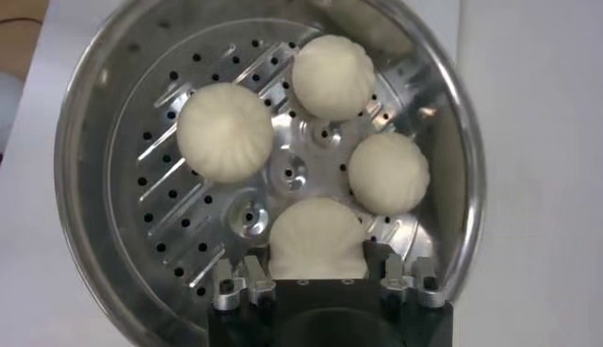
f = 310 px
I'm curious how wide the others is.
7.1 cm
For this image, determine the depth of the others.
Somewhere near 21.2 cm.
